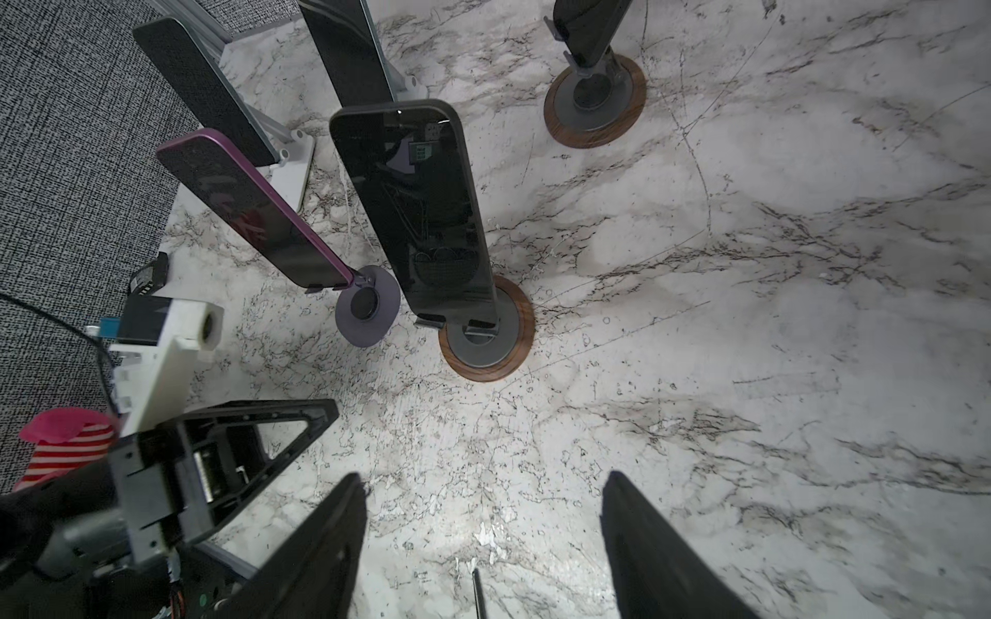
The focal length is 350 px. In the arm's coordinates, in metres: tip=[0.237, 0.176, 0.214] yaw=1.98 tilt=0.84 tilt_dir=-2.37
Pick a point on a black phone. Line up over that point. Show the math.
Black phone: at (400, 143)
Spot straight below the gripper: (578, 446)
Offset right in the image ≈ -0.051 m
Offset up in the image ≈ 0.138 m
Image right, in the arm's axes = (cos(yaw), sin(yaw)) = (cos(1.98), sin(1.98)) = (-0.398, 0.917)
Image up, in the arm's axes = (-sin(yaw), cos(yaw)) = (-0.917, -0.398)
Move = offset right × image right + offset up × image up = -0.051 × (-0.398, 0.917) + 0.138 × (-0.917, -0.398) = (-0.106, -0.102) m
Goal = tip + move = (0.237, 0.176) + (-0.106, -0.102) = (0.131, 0.074) m
Distance to move = √((-0.106)² + (-0.102)²) = 0.147 m
Lined up already (within 0.02 m)? 0.147 ≥ 0.02, so no
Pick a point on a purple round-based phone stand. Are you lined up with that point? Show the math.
Purple round-based phone stand: at (366, 310)
Spot straight below the gripper: (578, 446)
Offset right in the image ≈ -0.219 m
Offset up in the image ≈ 0.123 m
Image right, in the arm's axes = (cos(yaw), sin(yaw)) = (cos(1.98), sin(1.98)) = (-0.398, 0.917)
Image up, in the arm's axes = (-sin(yaw), cos(yaw)) = (-0.917, -0.398)
Move = offset right × image right + offset up × image up = -0.219 × (-0.398, 0.917) + 0.123 × (-0.917, -0.398) = (-0.026, -0.250) m
Goal = tip + move = (0.237, 0.176) + (-0.026, -0.250) = (0.211, -0.074) m
Distance to move = √((-0.026)² + (-0.250)²) = 0.251 m
Lined up (within 0.02 m)? 0.251 ≥ 0.02, so no
